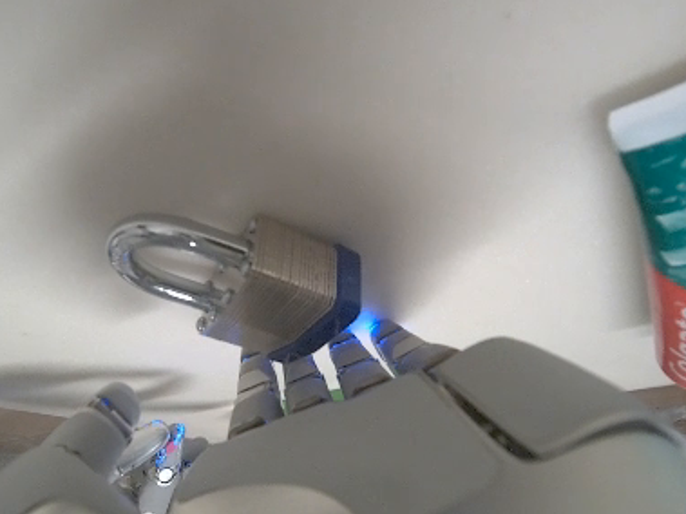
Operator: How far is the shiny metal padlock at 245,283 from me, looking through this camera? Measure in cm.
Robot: 10.9
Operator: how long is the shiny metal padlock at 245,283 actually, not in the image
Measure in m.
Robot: 0.070
